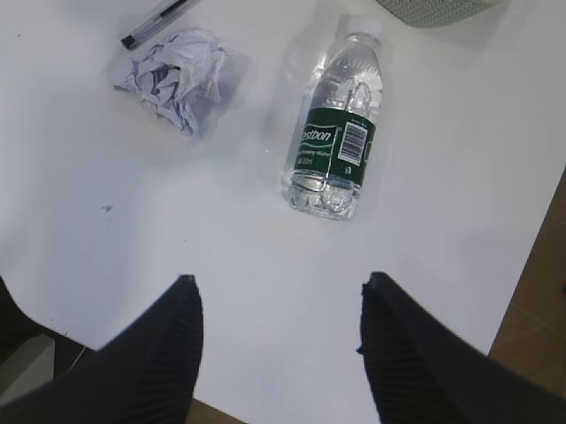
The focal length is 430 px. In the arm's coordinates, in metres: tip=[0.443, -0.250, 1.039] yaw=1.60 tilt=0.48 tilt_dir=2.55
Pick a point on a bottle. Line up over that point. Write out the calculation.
Bottle: pixel (335, 132)
Spot straight below the gripper: (186, 215)
Error right in the image ≈ 0.113 m
Error up in the image ≈ 0.067 m
Image right, in the arm's axes = (cos(yaw), sin(yaw)) = (cos(1.60), sin(1.60)) = (-0.029, 1.000)
Image up, in the arm's axes = (-sin(yaw), cos(yaw)) = (-1.000, -0.029)
Move = error right × image right + error up × image up = 0.113 × (-0.029, 1.000) + 0.067 × (-1.000, -0.029) = (-0.070, 0.111) m
Target = tip + move = (0.443, -0.250) + (-0.070, 0.111) = (0.373, -0.139) m
Distance to move = √((-0.070)² + 0.111²) = 0.131 m
Lined up to begin with (within 0.02 m)? 0.131 ≥ 0.02, so no
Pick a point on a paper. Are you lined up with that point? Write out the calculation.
Paper: pixel (172, 76)
Spot straight below the gripper: (186, 215)
Error right in the image ≈ -0.012 m
Error up in the image ≈ 0.105 m
Image right, in the arm's axes = (cos(yaw), sin(yaw)) = (cos(1.60), sin(1.60)) = (-0.029, 1.000)
Image up, in the arm's axes = (-sin(yaw), cos(yaw)) = (-1.000, -0.029)
Move = error right × image right + error up × image up = -0.012 × (-0.029, 1.000) + 0.105 × (-1.000, -0.029) = (-0.105, -0.015) m
Target = tip + move = (0.443, -0.250) + (-0.105, -0.015) = (0.338, -0.265) m
Distance to move = √((-0.105)² + (-0.015)²) = 0.106 m
Lined up (within 0.02 m)? 0.106 ≥ 0.02, so no
